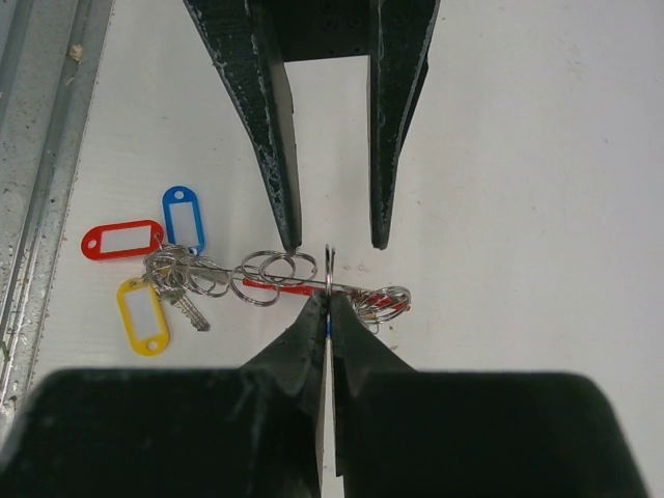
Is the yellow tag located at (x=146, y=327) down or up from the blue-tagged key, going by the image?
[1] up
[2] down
2
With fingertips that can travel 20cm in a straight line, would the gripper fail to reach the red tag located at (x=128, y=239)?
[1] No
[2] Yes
1
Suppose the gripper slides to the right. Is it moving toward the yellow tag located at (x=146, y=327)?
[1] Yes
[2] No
2
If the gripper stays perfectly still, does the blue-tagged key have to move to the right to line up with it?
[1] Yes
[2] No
1
